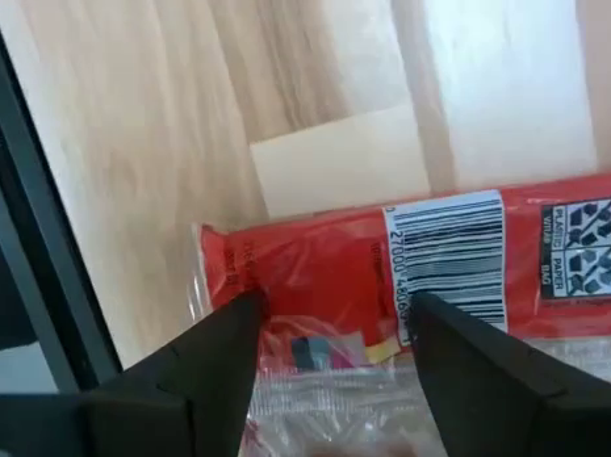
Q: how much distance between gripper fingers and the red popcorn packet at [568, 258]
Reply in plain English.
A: Close to 2.2 inches.
